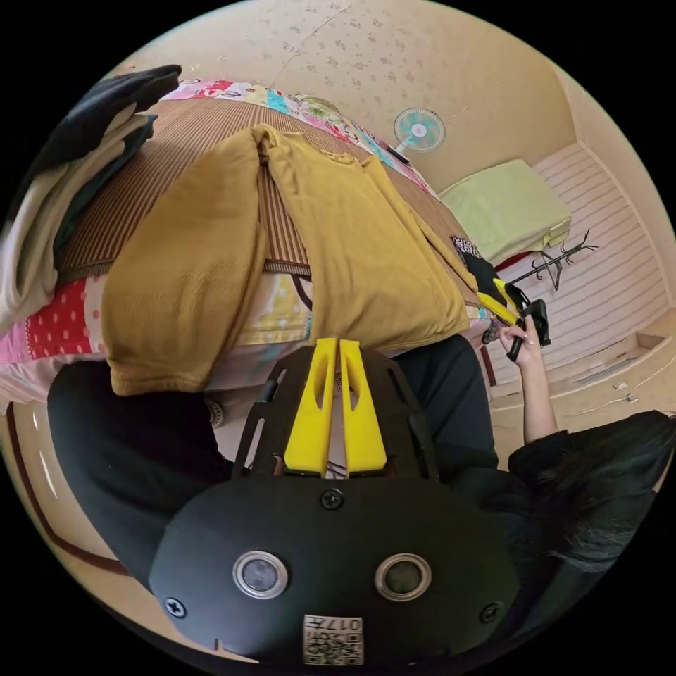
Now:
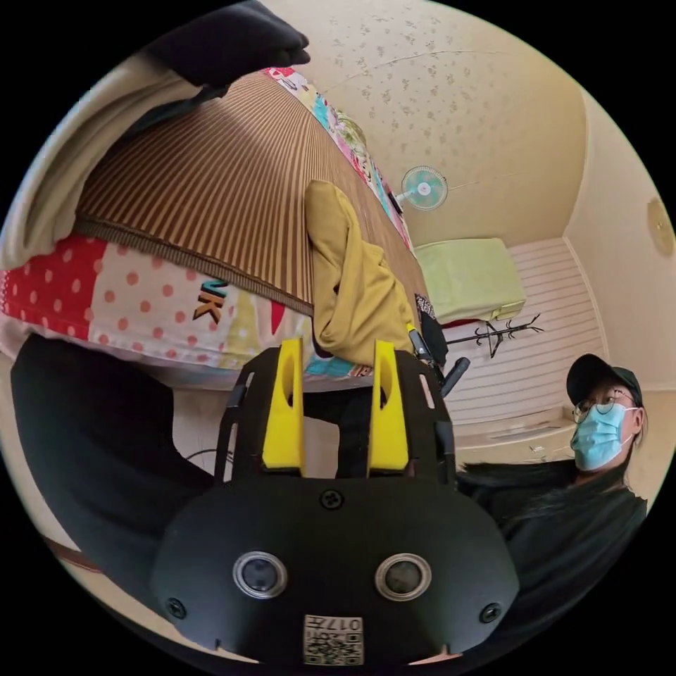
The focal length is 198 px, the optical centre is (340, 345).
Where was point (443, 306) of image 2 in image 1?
[490, 246]
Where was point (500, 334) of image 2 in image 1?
[557, 261]
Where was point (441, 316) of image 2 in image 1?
[491, 257]
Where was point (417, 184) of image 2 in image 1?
[411, 127]
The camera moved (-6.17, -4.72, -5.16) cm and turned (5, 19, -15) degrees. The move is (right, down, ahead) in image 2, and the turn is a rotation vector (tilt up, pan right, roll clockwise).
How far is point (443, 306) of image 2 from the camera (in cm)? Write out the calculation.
Match in image 1: (490, 246)
Lens distortion: too large to triangulate
Estimated depth ≈ 209.3 cm
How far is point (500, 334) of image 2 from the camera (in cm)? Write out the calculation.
Match in image 1: (557, 261)
Lens distortion: too large to triangulate
Estimated depth ≈ 199.2 cm
